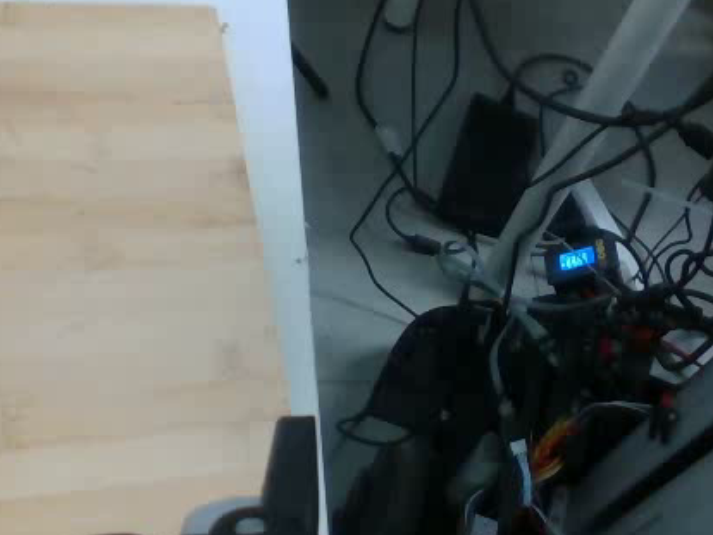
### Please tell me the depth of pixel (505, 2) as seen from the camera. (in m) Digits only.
1.740

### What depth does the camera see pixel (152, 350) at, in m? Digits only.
0.535

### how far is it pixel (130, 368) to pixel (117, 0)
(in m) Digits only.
0.262

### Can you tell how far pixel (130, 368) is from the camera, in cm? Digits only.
52.6

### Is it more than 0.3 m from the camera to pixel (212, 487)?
yes

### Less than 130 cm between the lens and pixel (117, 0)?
yes

